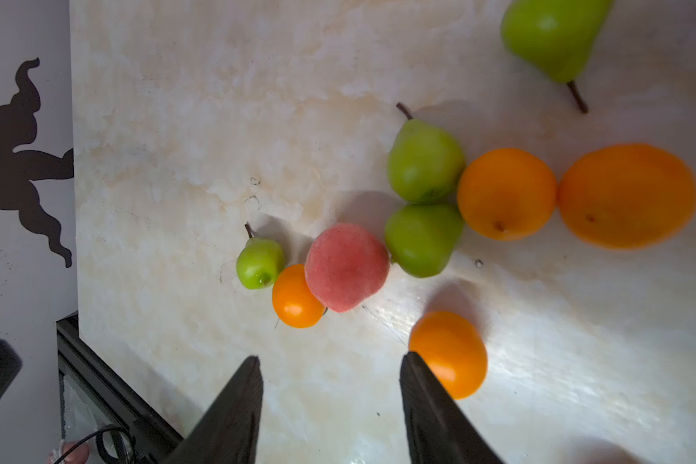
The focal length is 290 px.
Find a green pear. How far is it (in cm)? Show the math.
Location: (424, 228)
Edges: (385, 243), (458, 238)
Span in the image = √((458 − 385)² + (243 − 238)²) = 73 px
True span ≈ 3.1 cm
Depth = focal length × true span ÷ span in the image = 290 × 3.1 ÷ 73 = 12.3 cm
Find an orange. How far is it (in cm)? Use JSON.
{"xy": [628, 192], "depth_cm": 8.7}
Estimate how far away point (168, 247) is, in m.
0.259
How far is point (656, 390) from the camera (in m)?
0.109
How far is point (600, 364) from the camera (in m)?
0.116
